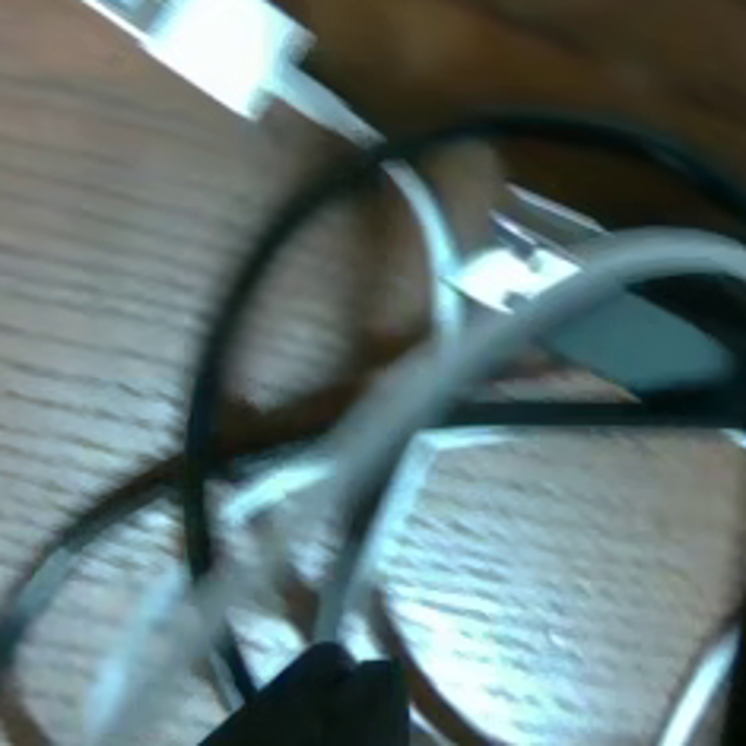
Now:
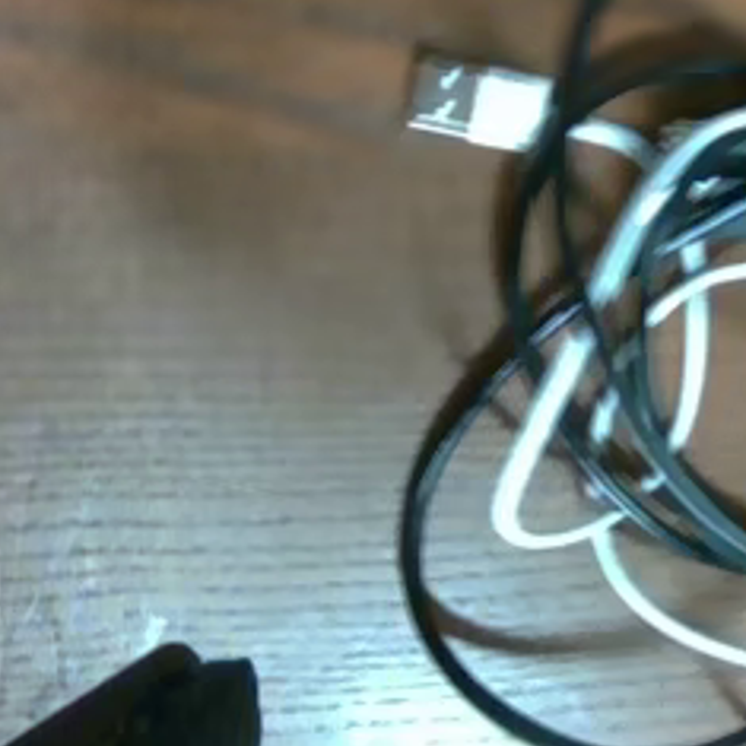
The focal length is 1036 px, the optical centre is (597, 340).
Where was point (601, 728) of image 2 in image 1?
out of view
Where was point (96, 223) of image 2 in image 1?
out of view
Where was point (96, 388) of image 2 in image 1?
out of view
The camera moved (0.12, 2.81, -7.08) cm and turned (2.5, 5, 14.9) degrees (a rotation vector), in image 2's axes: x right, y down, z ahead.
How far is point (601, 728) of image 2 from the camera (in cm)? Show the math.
Match in image 1: out of view, so can't triangulate
Depth: about 24.2 cm
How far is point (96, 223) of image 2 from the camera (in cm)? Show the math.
Match in image 1: out of view, so can't triangulate
Depth: about 19.3 cm
